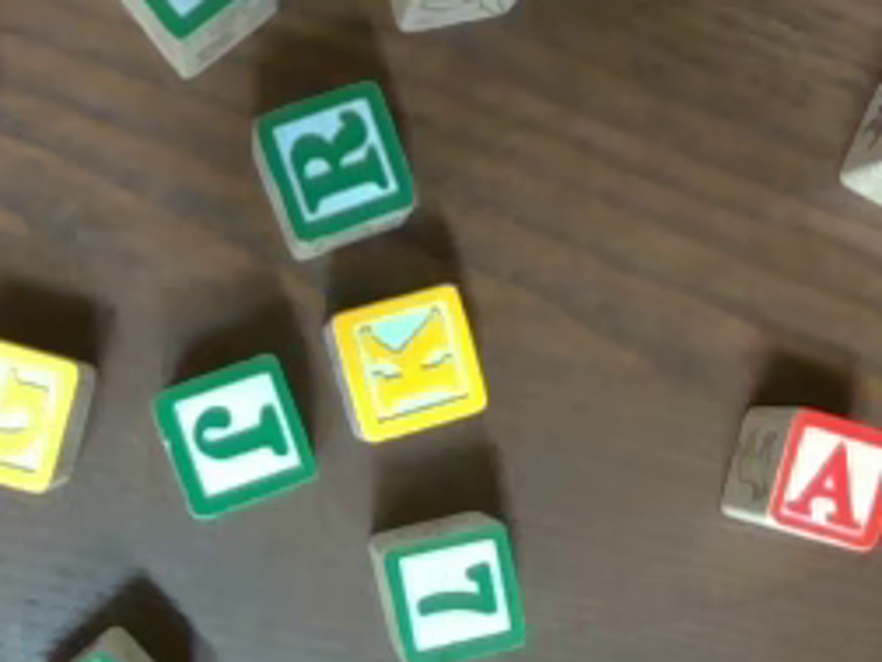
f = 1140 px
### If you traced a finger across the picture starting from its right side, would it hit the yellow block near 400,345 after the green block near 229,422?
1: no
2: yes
1

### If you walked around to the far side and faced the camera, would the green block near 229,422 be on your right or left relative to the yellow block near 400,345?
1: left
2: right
2

